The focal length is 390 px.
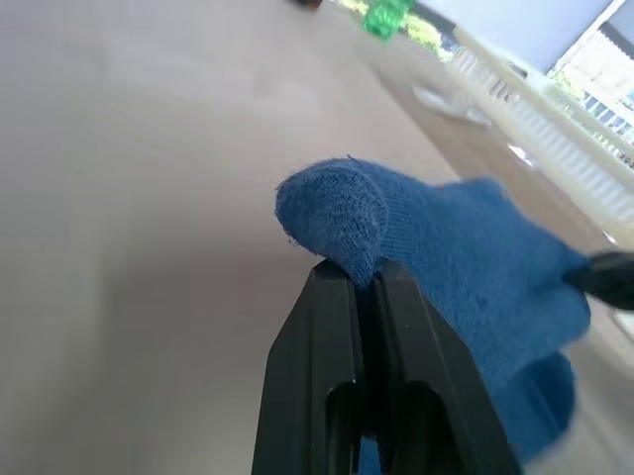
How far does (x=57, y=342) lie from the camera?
12.0 centimetres

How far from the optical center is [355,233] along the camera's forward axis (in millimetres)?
84

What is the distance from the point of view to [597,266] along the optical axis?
204 millimetres

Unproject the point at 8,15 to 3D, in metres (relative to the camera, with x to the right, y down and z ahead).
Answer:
(-0.175, -0.127, 0.217)

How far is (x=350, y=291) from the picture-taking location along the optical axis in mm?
74

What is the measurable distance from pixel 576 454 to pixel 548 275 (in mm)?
97

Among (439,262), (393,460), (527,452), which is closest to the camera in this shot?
(393,460)

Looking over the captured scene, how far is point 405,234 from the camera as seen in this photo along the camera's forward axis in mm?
114

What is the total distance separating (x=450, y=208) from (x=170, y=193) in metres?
0.127

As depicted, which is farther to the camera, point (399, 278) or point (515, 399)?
point (515, 399)

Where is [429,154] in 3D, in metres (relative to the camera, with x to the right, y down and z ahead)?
(0.114, -0.085, 0.393)

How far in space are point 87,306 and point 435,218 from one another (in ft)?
0.397

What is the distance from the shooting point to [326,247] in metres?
0.084

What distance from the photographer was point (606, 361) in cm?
28.4

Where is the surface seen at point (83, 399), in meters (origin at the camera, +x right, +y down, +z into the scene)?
(-0.069, 0.048, 0.113)

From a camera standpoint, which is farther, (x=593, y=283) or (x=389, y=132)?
(x=389, y=132)

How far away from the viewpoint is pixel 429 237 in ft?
0.397

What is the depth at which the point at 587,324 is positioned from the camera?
0.675ft

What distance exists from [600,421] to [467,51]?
1.201 feet

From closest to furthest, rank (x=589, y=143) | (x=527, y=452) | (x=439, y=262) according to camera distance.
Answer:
1. (x=439, y=262)
2. (x=527, y=452)
3. (x=589, y=143)

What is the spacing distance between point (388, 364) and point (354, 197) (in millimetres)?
42

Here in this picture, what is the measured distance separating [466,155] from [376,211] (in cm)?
38.6

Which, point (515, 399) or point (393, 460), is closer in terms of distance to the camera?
point (393, 460)
